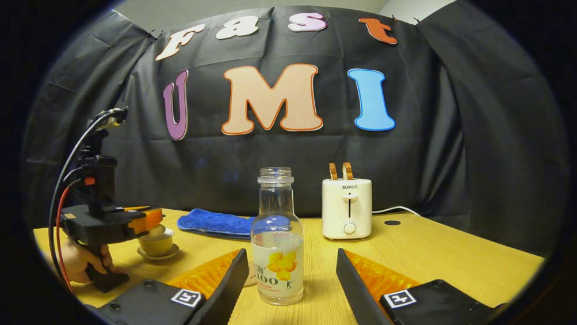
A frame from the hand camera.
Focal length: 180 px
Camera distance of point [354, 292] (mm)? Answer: 72 mm
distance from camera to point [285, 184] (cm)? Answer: 18.5 cm
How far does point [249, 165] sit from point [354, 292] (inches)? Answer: 22.9 in
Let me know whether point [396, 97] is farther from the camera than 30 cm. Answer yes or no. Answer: yes
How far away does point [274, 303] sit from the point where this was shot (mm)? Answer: 144 mm
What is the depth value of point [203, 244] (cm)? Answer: 34.0 cm
